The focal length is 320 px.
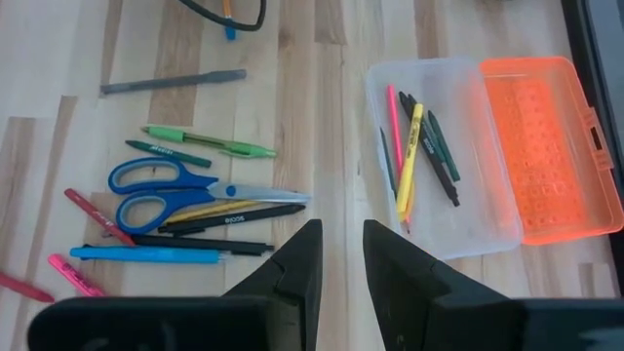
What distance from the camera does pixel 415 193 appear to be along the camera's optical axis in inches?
13.85

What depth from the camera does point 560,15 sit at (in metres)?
0.444

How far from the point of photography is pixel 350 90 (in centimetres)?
37.2

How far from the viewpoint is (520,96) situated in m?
0.399

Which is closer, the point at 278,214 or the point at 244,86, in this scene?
the point at 278,214

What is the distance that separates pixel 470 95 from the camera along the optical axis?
37.3 cm

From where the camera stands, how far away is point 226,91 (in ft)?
1.149

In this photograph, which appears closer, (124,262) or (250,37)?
(124,262)

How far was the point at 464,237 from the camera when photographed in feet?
1.142

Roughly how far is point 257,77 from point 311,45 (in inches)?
3.06

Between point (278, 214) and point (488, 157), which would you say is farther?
point (488, 157)

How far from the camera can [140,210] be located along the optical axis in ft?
1.013

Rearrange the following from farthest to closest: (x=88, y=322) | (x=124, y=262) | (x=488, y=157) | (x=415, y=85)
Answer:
(x=415, y=85), (x=488, y=157), (x=124, y=262), (x=88, y=322)

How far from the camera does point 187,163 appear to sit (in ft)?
1.067

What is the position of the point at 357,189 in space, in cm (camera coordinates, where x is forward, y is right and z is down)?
(34.6, 4.9, 1.3)

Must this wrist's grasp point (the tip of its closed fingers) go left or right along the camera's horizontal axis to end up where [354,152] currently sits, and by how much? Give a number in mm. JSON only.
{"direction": "right", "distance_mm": 36}

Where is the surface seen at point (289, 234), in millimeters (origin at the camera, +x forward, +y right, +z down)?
(326, -24, 58)

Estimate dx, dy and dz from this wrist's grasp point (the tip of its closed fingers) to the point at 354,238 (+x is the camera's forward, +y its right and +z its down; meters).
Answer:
(0.225, 0.034, 0.045)

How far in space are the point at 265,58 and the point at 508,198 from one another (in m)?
0.307

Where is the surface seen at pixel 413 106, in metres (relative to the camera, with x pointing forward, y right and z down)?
(0.365, 0.117, -0.082)

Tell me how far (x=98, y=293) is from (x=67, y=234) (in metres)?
0.065

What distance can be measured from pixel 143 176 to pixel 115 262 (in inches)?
3.36

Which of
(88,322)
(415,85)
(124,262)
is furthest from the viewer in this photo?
(415,85)

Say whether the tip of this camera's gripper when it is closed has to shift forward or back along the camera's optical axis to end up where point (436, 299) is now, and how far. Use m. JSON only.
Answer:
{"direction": "back", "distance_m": 0.051}

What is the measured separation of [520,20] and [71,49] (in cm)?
55.8

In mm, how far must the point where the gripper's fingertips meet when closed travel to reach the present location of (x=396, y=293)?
36

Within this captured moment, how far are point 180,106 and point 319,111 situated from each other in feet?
0.494
